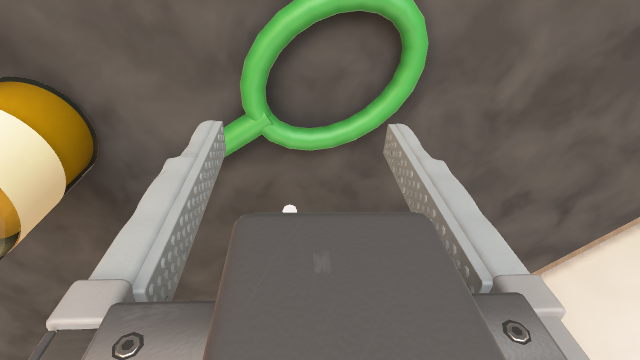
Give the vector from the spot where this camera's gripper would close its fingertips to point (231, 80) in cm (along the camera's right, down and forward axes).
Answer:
(-5.1, -4.4, 4.8)

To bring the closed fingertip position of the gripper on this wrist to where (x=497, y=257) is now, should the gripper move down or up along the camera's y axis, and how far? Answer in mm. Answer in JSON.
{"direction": "down", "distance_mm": 42}

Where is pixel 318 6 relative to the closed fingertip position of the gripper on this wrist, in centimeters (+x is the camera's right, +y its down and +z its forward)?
(0.6, -7.4, 1.3)

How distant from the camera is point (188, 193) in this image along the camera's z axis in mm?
108

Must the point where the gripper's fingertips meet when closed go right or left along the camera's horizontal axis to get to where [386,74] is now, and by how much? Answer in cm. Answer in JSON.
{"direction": "right", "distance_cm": 5.1}

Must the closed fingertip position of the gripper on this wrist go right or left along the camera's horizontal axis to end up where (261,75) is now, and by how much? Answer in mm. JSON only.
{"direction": "left", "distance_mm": 29}

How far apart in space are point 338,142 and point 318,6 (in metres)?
0.09

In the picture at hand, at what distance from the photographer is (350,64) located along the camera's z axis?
0.705 ft

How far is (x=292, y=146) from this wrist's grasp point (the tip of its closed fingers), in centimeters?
6.1

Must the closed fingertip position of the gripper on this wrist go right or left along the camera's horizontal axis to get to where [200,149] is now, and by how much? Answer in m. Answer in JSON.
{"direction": "left", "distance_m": 0.041}

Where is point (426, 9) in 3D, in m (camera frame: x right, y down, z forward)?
(0.065, -0.104, 0.200)

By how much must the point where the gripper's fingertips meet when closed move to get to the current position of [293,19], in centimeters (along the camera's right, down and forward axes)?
(-0.8, -6.8, 1.6)

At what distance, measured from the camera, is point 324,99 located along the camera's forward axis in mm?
227

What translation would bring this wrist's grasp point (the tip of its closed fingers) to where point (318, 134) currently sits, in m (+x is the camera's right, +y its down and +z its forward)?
(0.006, -0.010, 0.058)

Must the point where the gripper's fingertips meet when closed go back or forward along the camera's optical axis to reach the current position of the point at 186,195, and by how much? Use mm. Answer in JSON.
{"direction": "back", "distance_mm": 60}

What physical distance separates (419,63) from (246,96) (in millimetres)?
109

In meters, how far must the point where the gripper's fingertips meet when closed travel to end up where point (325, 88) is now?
0.07

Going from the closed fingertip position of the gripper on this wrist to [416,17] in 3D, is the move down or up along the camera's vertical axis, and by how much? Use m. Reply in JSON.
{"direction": "up", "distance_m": 0.071}

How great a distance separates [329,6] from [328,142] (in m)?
0.08

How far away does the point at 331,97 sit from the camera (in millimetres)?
226
